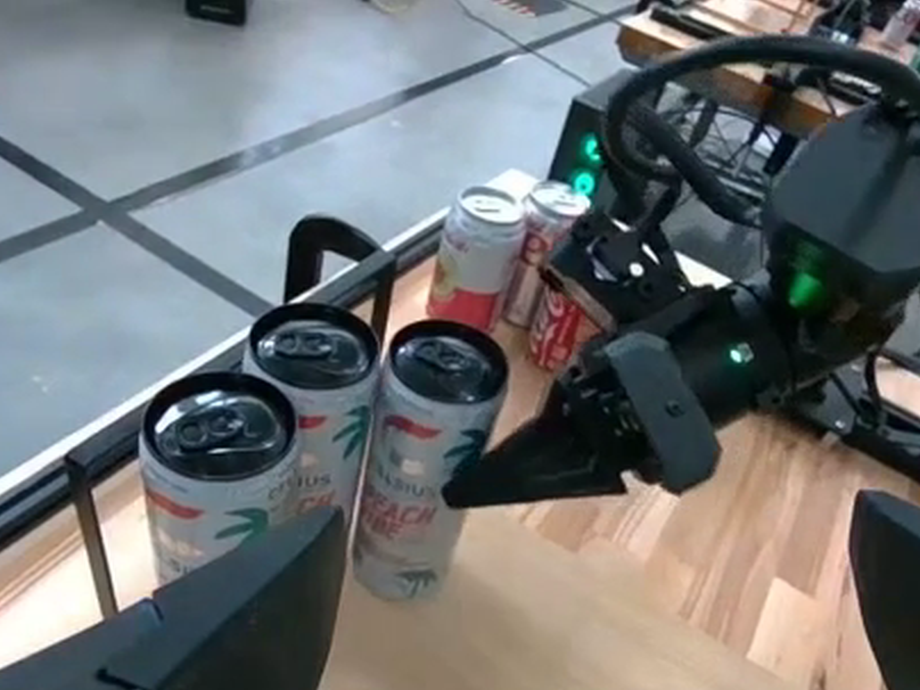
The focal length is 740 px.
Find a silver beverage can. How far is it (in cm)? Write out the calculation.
Position in the image: (556, 203)
Edge pixels: (504, 305), (567, 184)
Size in pixels = √((567 - 504)² + (305 - 184)²) = 136 px
Physical size ≈ 12.0 cm
Depth = focal length × physical size / size in pixels = 740 × 12.0 / 136 = 65.3 cm
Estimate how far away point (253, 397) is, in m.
0.285
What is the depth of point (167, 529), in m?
0.274
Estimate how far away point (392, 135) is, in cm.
285.4
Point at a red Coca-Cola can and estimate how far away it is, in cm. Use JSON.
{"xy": [561, 326], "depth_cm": 63.3}
